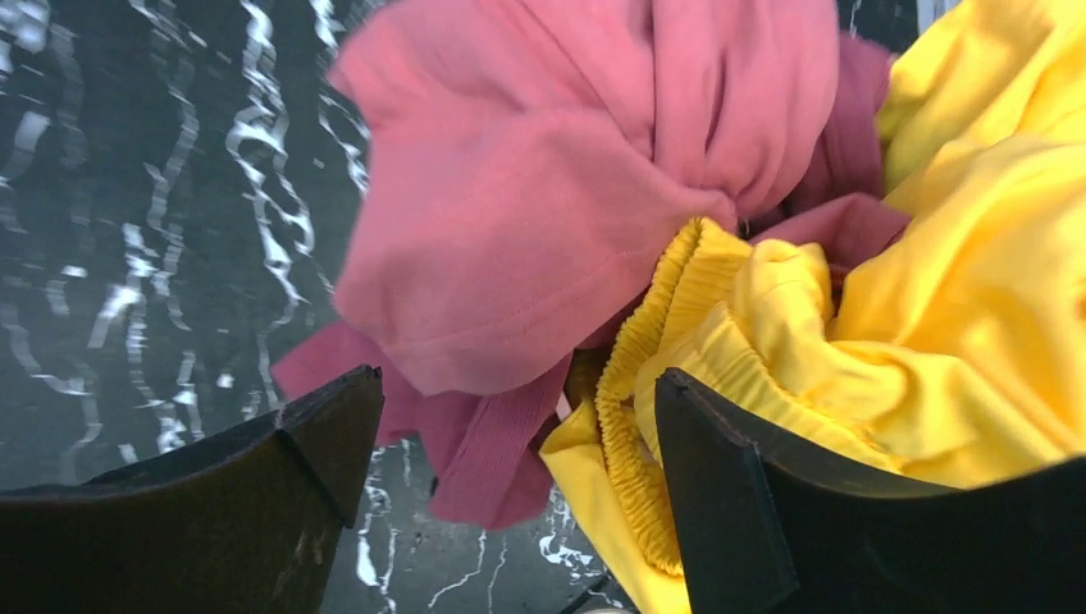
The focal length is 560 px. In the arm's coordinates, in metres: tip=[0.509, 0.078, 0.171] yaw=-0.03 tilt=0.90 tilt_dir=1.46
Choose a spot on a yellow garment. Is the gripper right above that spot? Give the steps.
Yellow garment: pixel (989, 76)
Where the gripper would land: (508, 368)
Gap right in the image ≈ 0.190 m
Gap up in the image ≈ 0.111 m
Image right, in the arm's axes = (cos(yaw), sin(yaw)) = (cos(-0.03), sin(-0.03)) = (1.000, -0.030)
Image up, in the arm's axes = (-sin(yaw), cos(yaw)) = (0.030, 1.000)
Move = gap right × image right + gap up × image up = 0.190 × (1.000, -0.030) + 0.111 × (0.030, 1.000) = (0.193, 0.105) m
New position = tip + move = (0.509, 0.078) + (0.193, 0.105) = (0.702, 0.183) m
Distance to move = √(0.193² + 0.105²) = 0.220 m
Lined up (within 0.02 m)? 0.220 ≥ 0.02, so no
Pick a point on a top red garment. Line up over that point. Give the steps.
Top red garment: pixel (585, 122)
Where the gripper would land: (508, 368)
Gap right in the image ≈ 0.024 m
Gap up in the image ≈ 0.078 m
Image right, in the arm's axes = (cos(yaw), sin(yaw)) = (cos(-0.03), sin(-0.03)) = (1.000, -0.030)
Image up, in the arm's axes = (-sin(yaw), cos(yaw)) = (0.030, 1.000)
Move = gap right × image right + gap up × image up = 0.024 × (1.000, -0.030) + 0.078 × (0.030, 1.000) = (0.026, 0.077) m
New position = tip + move = (0.509, 0.078) + (0.026, 0.077) = (0.535, 0.155) m
Distance to move = √(0.026² + 0.077²) = 0.081 m
Lined up before the move (within 0.02 m)? 0.081 ≥ 0.02, so no
